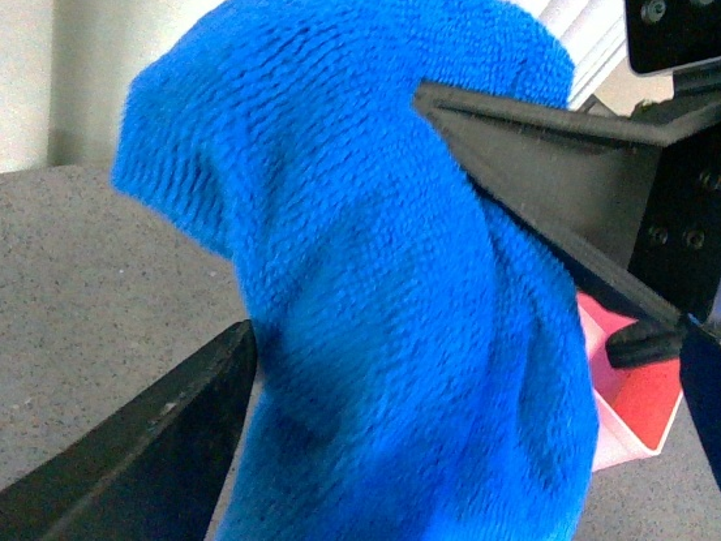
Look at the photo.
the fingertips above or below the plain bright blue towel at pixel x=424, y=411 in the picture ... above
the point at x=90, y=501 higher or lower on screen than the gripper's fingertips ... lower
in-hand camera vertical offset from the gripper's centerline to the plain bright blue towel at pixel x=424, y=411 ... down: 0.5 centimeters
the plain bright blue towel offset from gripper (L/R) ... left: 0.8 centimeters
